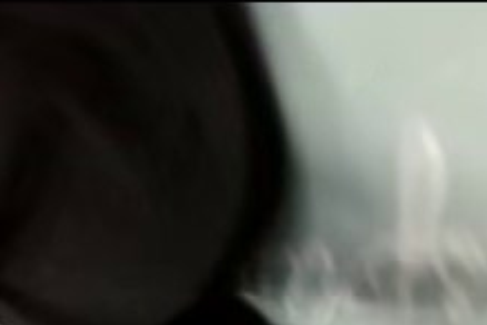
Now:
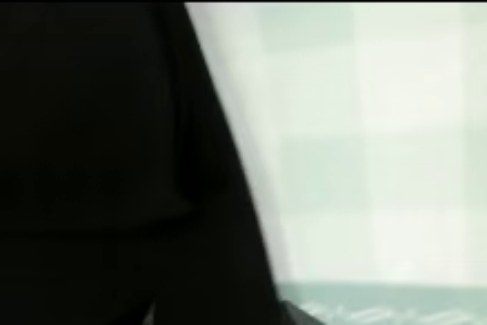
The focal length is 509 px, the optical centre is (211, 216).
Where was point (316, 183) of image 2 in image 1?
out of view
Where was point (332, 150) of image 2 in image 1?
out of view
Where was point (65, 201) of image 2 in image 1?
out of view
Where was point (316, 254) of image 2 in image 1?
out of view
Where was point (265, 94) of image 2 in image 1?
out of view
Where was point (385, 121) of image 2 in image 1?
out of view
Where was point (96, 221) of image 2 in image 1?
out of view
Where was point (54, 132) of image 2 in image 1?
out of view
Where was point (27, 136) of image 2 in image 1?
out of view
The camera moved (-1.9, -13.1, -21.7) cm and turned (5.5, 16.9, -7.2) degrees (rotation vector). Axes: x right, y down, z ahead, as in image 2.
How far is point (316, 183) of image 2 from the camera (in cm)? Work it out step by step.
In image 1: out of view, so can't triangulate
Depth by eye ≈ 25.8 cm
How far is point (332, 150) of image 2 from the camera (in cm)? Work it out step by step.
In image 1: out of view, so can't triangulate
Depth by eye ≈ 24.7 cm
